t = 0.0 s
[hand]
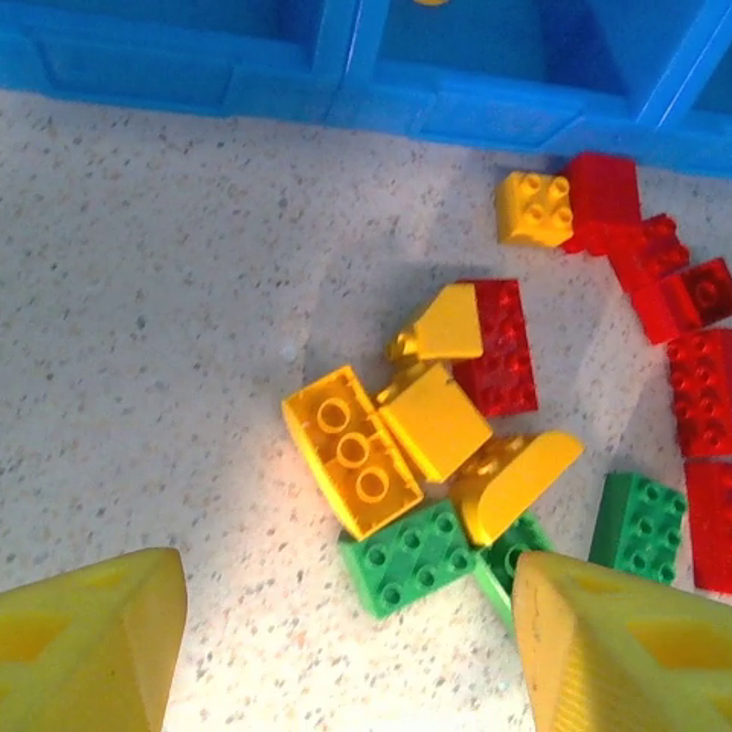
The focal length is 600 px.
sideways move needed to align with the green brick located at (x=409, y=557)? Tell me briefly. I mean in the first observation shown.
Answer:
Just about 2.5 cm right.
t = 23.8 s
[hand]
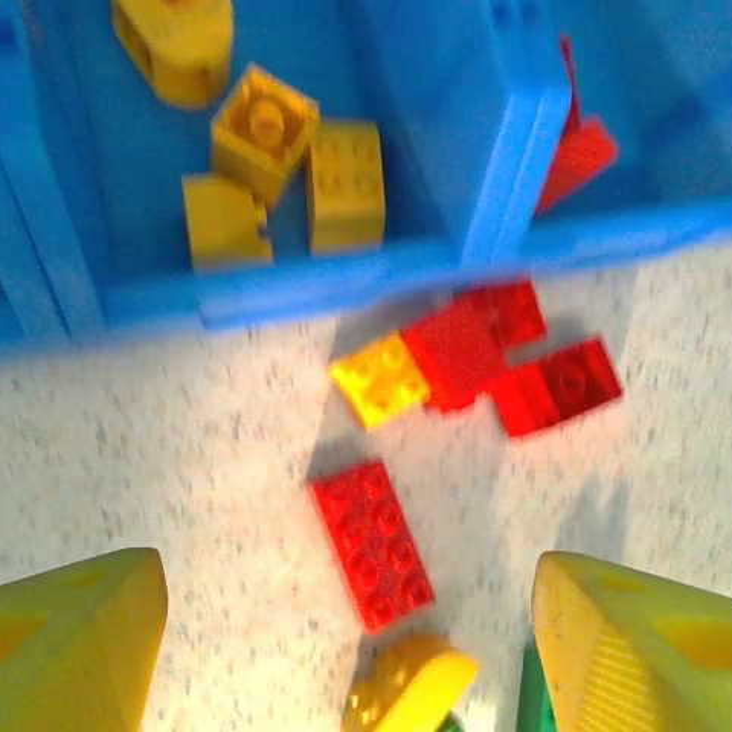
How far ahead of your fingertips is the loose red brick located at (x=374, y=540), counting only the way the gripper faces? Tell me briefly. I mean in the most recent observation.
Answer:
11.4 cm or so.
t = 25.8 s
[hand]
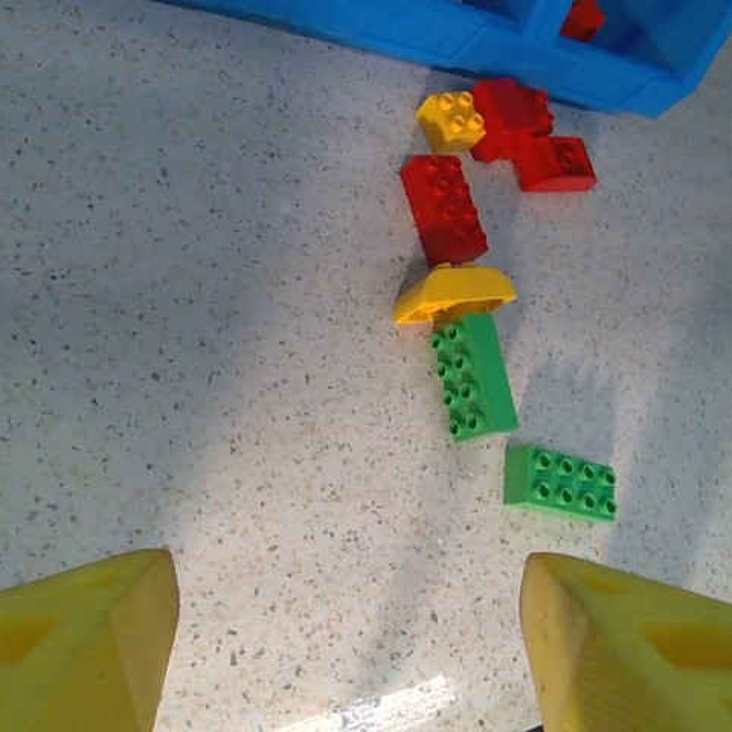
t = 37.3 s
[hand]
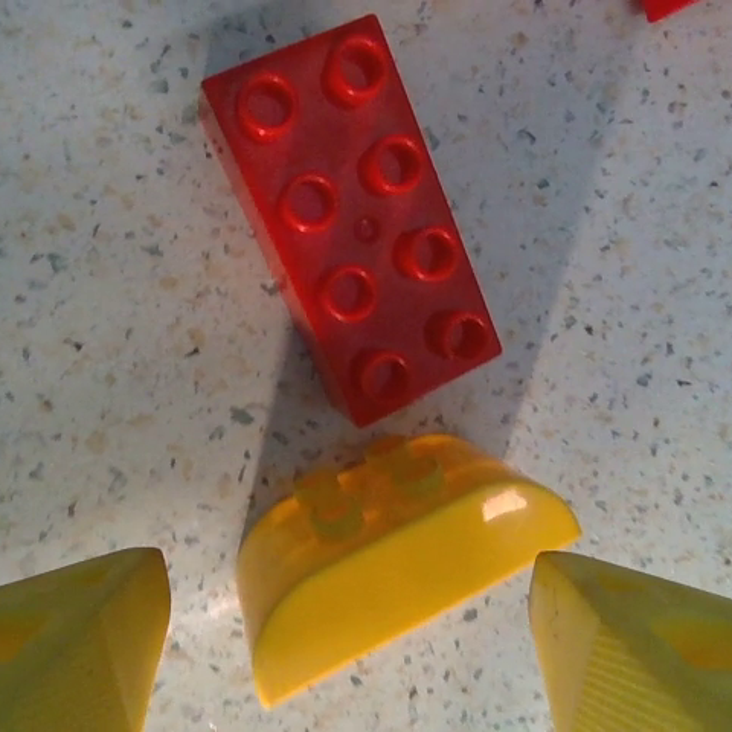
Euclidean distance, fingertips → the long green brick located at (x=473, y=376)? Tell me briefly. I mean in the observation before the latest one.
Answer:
That's about 22.6 cm.
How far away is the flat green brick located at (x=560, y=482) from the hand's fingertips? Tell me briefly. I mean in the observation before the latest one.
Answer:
The flat green brick located at (x=560, y=482) is 26.0 cm away.
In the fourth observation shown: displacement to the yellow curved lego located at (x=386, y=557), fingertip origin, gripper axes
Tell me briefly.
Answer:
Approximately 0.6 cm right, 0.0 cm up and 0.5 cm forward.
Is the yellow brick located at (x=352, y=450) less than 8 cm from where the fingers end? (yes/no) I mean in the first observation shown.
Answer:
No
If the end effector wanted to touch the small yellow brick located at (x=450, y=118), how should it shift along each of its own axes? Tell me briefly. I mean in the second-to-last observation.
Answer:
Approximately 6.1 cm right, 4.3 cm up and 32.8 cm forward.
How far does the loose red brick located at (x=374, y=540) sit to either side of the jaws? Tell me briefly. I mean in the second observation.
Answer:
It's 1.0 cm right.
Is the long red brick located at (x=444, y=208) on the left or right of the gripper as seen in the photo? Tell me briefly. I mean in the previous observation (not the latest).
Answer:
Right for the long red brick located at (x=444, y=208).
